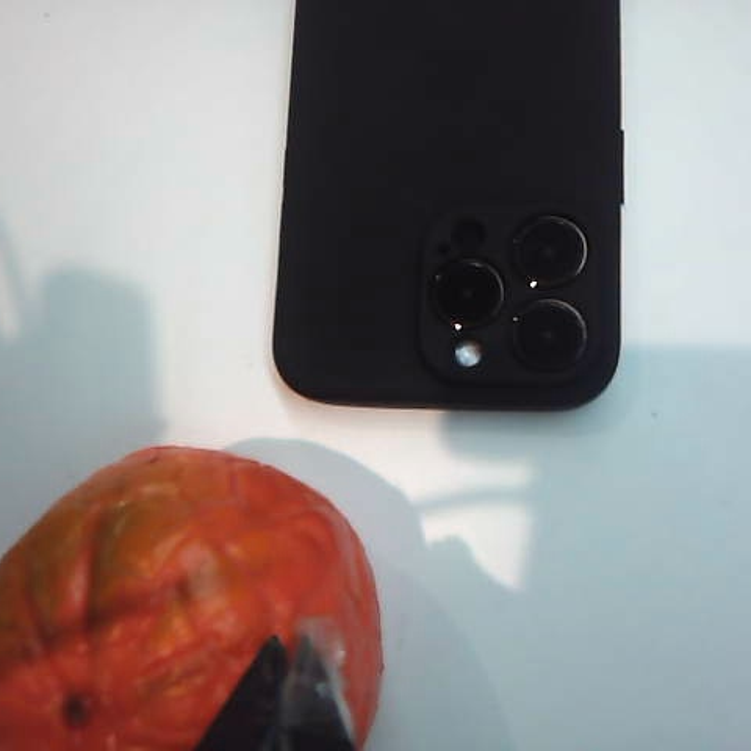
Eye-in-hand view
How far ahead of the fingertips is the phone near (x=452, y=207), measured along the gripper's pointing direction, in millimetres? I'd say 99 mm.
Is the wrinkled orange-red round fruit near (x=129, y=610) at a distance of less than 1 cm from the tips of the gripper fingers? No.
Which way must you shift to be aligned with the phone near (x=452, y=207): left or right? Right for the phone near (x=452, y=207).
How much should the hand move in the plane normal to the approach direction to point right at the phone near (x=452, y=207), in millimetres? Shift 28 mm right and 28 mm up.
